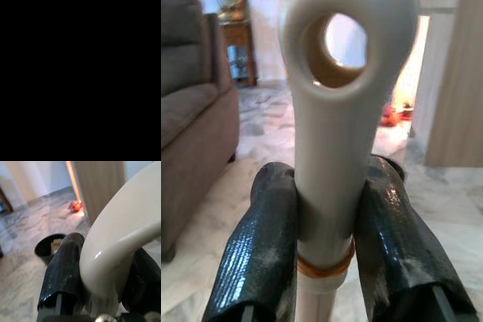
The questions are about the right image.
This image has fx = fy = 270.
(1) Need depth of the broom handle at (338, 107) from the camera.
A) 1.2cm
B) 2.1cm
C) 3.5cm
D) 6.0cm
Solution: D
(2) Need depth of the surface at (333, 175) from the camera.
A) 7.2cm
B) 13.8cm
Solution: A
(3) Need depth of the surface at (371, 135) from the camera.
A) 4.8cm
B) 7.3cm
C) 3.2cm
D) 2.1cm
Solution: B
